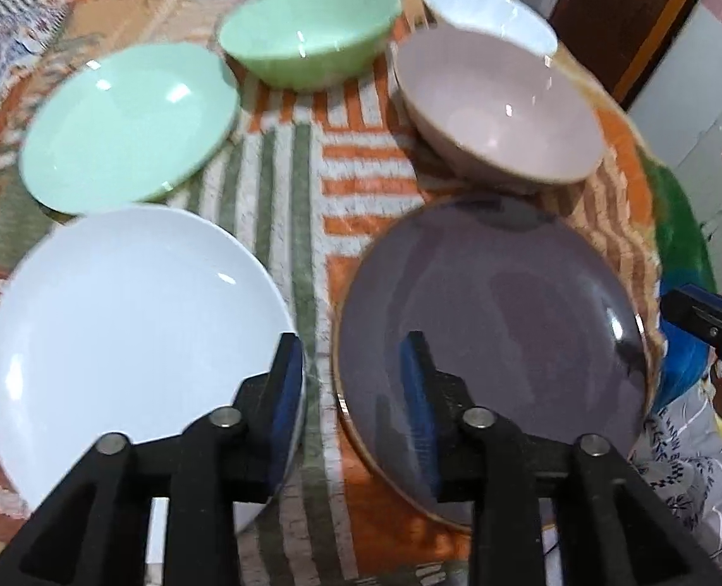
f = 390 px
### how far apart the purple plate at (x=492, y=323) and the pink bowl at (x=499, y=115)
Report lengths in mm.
Approx. 173 mm

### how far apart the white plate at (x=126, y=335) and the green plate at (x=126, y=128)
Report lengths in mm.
Approx. 169 mm

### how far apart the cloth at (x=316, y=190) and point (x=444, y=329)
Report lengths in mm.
Approx. 106 mm

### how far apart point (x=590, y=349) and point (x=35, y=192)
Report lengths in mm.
Approx. 374 mm

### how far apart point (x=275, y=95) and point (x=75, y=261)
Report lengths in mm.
Approx. 190 mm

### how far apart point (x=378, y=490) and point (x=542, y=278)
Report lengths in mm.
Approx. 150 mm

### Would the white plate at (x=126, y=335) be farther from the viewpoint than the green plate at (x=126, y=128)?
No

